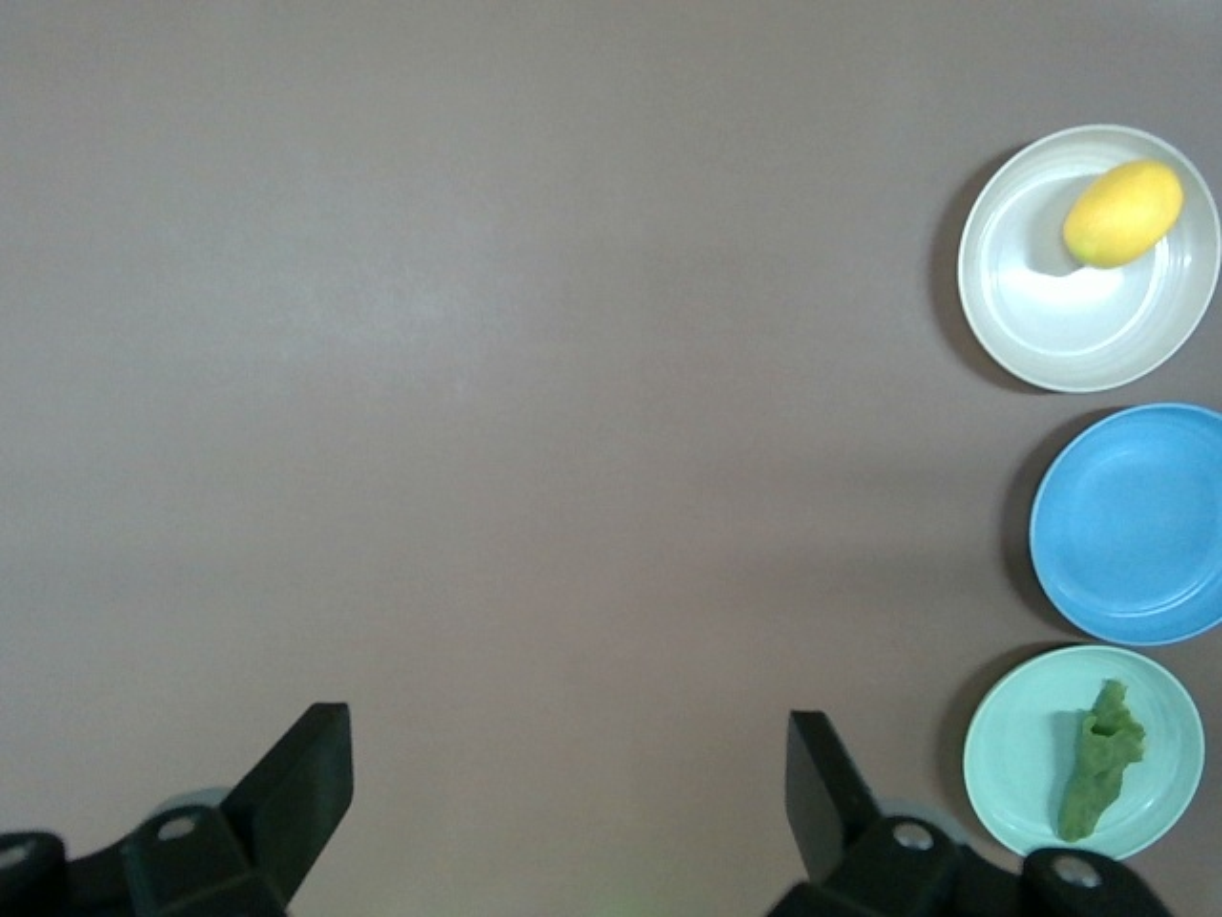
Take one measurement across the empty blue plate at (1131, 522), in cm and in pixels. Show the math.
Real size ≈ 19.3 cm
Edges: (1125, 409), (1125, 644)
Size in pixels = 644 - 409 = 235 px
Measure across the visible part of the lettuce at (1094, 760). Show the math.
Real size ≈ 4.2 cm
Edges: (1076, 756), (1128, 769)
Size in pixels = sqrt((1128 - 1076)^2 + (769 - 756)^2) = 54 px
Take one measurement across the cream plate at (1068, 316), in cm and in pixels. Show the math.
Real size ≈ 20.0 cm
Edges: (1089, 125), (1089, 392)
Size in pixels = 392 - 125 = 267 px
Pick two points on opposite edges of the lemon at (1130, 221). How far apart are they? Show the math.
Real size ≈ 6.2 cm
Edges: (1094, 181), (1152, 246)
Size in pixels = sqrt((1152 - 1094)^2 + (246 - 181)^2) = 87 px
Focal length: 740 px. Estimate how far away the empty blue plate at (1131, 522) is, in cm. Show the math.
Depth = focal length * real size / size in pixels = 740 * 19.3 / 235 = 60.8 cm
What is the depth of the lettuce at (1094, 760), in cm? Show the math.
Depth = focal length * real size / size in pixels = 740 * 4.2 / 54 = 57.6 cm
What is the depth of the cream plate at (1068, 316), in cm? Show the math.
Depth = focal length * real size / size in pixels = 740 * 20.0 / 267 = 55.4 cm
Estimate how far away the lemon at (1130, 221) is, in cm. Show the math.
Depth = focal length * real size / size in pixels = 740 * 6.2 / 87 = 52.7 cm
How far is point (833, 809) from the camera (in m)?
0.12
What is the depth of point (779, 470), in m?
0.61
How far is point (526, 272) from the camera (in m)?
0.59
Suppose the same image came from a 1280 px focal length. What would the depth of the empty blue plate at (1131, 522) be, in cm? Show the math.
Depth = focal length * real size / size in pixels = 1280 * 19.3 / 235 = 105.1 cm
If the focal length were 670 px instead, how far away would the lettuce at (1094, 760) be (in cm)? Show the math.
Depth = focal length * real size / size in pixels = 670 * 4.2 / 54 = 52.1 cm
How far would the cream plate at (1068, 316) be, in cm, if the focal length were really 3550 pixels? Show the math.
Depth = focal length * real size / size in pixels = 3550 * 20.0 / 267 = 265.9 cm
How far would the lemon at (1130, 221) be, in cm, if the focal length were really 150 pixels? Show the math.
Depth = focal length * real size / size in pixels = 150 * 6.2 / 87 = 10.7 cm
